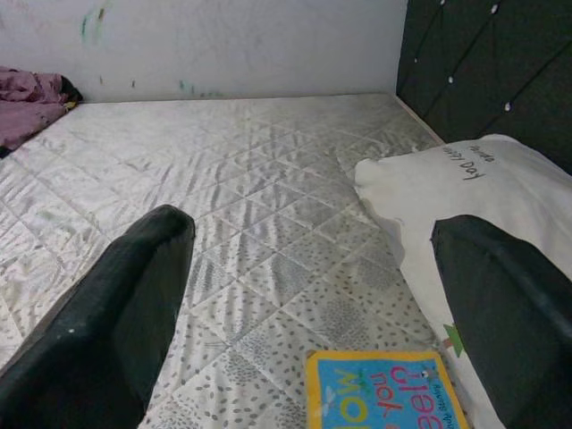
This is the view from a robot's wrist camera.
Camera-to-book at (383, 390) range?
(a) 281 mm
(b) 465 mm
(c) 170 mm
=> b
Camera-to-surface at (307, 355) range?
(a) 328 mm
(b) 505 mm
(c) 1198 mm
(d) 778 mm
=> b
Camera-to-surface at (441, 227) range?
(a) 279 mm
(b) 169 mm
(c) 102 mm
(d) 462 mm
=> c
